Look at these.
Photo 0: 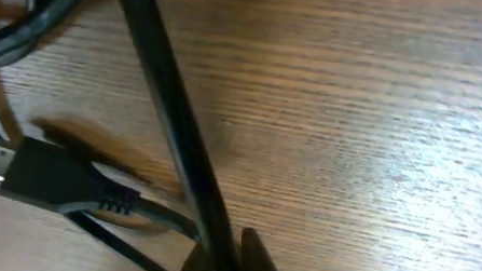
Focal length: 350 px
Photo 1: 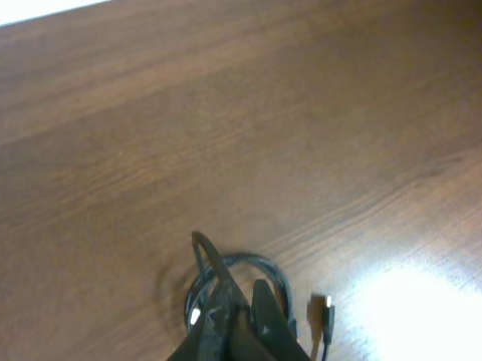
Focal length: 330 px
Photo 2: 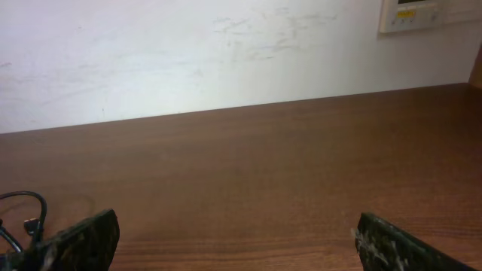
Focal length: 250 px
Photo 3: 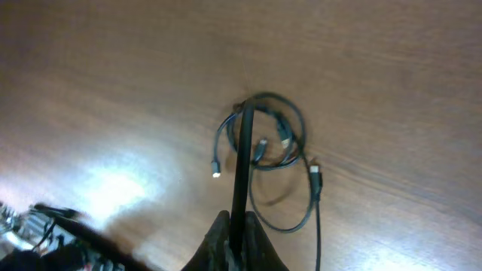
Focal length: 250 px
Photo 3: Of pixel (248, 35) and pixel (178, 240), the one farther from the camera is pixel (178, 240).
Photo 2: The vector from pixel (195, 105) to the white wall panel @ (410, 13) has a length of 53.3 centimeters.
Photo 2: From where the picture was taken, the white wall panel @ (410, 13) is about 53.1 centimeters away.
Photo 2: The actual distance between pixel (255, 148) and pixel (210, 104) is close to 22.9 centimeters.
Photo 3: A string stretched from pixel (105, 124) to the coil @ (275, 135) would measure 37.5 centimeters.
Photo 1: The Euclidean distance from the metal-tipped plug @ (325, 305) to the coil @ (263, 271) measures 8.7 centimeters.
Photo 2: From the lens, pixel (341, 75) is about 60.2 centimeters away.
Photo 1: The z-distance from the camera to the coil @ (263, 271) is 38.8 centimeters.
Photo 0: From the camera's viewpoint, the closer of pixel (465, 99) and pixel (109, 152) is pixel (465, 99).
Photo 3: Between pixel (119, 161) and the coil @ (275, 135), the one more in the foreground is the coil @ (275, 135).
